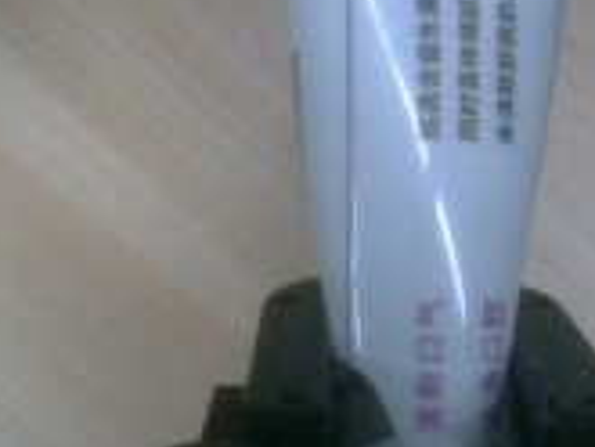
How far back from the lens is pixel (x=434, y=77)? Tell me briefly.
3.1 inches or so.

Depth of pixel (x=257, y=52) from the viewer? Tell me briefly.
Somewhere near 6.0 inches.

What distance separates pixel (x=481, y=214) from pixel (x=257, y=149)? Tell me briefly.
Close to 3.0 inches.

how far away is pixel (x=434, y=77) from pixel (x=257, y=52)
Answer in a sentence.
My estimate is 3.1 inches.

